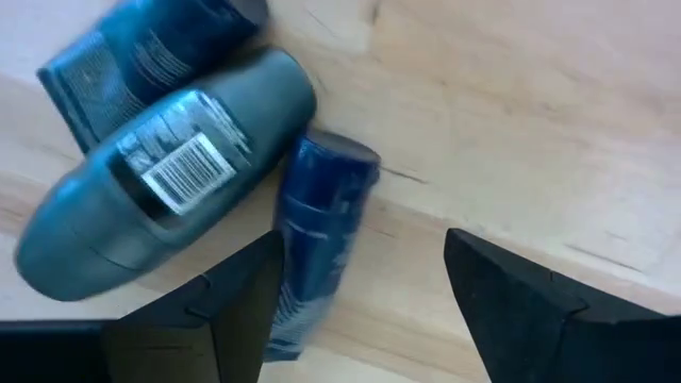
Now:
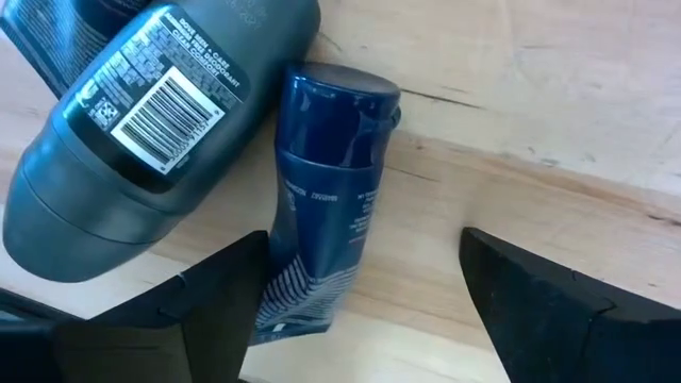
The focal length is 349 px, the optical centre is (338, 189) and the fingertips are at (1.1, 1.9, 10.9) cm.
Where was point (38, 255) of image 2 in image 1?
[48, 273]
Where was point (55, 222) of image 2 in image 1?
[75, 244]
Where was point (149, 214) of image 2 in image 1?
[153, 245]
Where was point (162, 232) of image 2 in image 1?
[157, 263]
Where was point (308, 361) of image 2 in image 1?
out of view
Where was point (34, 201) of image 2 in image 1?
[60, 225]
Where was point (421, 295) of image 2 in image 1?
[381, 335]
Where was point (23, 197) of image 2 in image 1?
[51, 221]
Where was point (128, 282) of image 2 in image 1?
[102, 311]
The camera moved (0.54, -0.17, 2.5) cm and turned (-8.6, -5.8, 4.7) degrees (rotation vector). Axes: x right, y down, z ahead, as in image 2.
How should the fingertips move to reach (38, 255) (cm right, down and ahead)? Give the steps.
Same point in image 1: (48, 273)
Lens distortion: small
With the camera's turn undone = (48, 273) rotated by (8.6, 5.8, -4.7) degrees = (115, 235)
Shift in x = 115 - 38 = 77 px
Pixels from centre = 115 - 338 = -223 px
Depth = (focal length * move right - pixels from centre * move ahead) / shift = (349 * 0.54 - (-223) * 2.5) / 77 = (188.46 - (-557.5)) / 77 = 745.96 / 77 = 9.7 cm
Right of the camera: about -8.5 cm
Down from the camera: about 1.9 cm
From the fingertips = (right, down, depth) - fingertips = (-8.5, 1.9, 9.7) - (1.1, 1.9, 10.9) = (-9.6, 0.0, -1.2) cm
Is that point where the fingertips would close? no
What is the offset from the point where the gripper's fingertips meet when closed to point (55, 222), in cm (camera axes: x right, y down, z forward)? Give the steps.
Same point in image 1: (75, 244)
Lens distortion: small
With the camera's turn undone = (75, 244) rotated by (8.6, 5.8, -4.7) degrees = (133, 208)
Shift in x = 133 - 55 = 78 px
Pixels from centre = 133 - 338 = -205 px
Depth = (focal length * move right - pixels from centre * move ahead) / shift = (349 * 0.54 - (-205) * 2.5) / 78 = (188.46 - (-512.5)) / 78 = 700.96 / 78 = 9.0 cm
Right of the camera = (x - centre x) * depth / focal length = (55 - 338) * 9.0 / 349 = -7.3 cm
Down from the camera = (y - centre y) * depth / focal length = (222 - 189) * 9.0 / 349 = 0.9 cm
From the fingertips = (right, down, depth) - fingertips = (-7.3, 0.9, 9.0) - (1.1, 1.9, 10.9) = (-8.4, -1.0, -1.9) cm
Is that point where the fingertips would close? no
